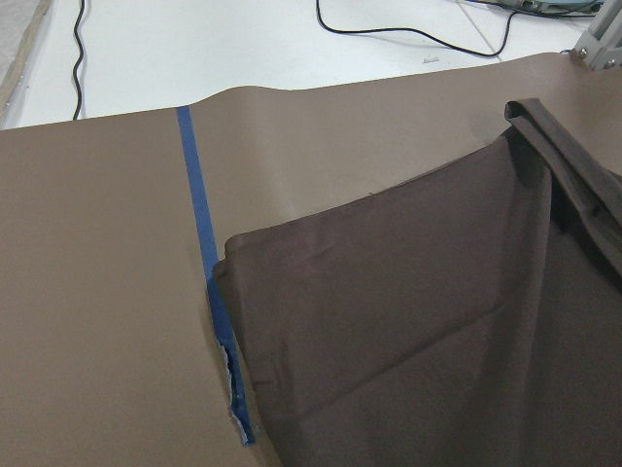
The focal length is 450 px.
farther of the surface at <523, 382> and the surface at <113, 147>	the surface at <113, 147>
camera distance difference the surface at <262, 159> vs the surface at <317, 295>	5.5 centimeters
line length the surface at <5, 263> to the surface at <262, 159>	18.2 centimeters
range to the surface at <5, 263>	28.3 centimeters
